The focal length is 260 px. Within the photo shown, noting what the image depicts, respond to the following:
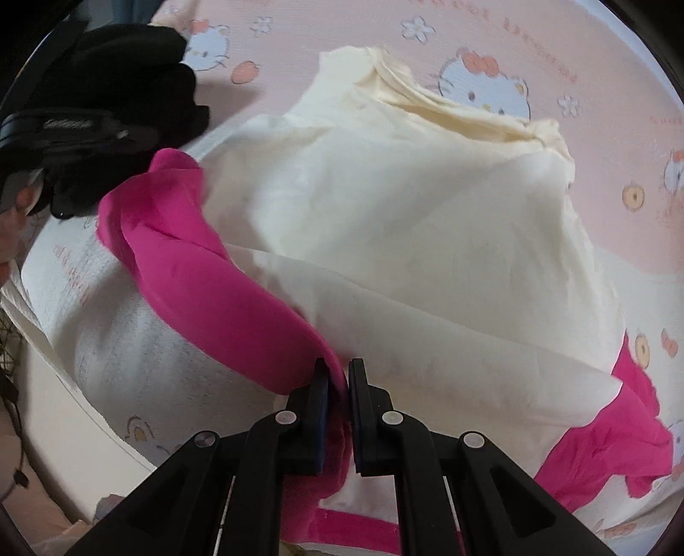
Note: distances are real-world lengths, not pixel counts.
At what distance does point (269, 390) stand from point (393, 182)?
0.20 meters

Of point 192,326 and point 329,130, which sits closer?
point 192,326

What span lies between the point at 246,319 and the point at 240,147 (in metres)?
0.20

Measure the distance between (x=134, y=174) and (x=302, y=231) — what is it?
234 mm

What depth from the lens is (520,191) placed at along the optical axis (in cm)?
24.0

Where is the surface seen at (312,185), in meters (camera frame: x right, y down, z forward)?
(-0.024, -0.093, 0.220)

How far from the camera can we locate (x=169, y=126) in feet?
0.72

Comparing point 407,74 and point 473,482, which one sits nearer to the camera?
point 473,482

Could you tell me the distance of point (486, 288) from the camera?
18.8 centimetres

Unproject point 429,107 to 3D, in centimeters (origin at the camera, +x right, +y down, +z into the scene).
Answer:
(11.6, -23.5, 26.5)

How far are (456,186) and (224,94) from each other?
396 millimetres

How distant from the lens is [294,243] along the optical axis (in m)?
0.19

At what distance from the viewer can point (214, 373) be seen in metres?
0.15

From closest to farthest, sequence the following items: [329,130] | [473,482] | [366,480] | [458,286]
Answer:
1. [473,482]
2. [366,480]
3. [458,286]
4. [329,130]

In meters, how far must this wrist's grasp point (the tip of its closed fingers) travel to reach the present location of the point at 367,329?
0.04

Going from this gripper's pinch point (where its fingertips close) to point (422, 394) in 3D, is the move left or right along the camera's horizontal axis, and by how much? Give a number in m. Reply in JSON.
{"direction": "right", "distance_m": 0.049}

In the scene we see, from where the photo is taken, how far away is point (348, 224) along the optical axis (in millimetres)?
205

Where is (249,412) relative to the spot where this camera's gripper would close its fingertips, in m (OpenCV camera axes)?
(-0.056, 0.038, 0.012)

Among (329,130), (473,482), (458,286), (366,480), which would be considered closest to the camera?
(473,482)

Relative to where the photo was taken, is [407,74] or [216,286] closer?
[216,286]

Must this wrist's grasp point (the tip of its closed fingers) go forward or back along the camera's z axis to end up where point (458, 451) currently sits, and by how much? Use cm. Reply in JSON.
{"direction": "back", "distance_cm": 6.9}

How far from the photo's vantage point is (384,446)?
0.07 metres

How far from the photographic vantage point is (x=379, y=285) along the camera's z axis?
18.4 cm

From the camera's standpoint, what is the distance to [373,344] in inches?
6.16

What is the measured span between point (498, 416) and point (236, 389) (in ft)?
0.57

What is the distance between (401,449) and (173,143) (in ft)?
1.19

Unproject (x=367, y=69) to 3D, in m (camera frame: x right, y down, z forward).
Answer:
(0.038, -0.304, 0.265)
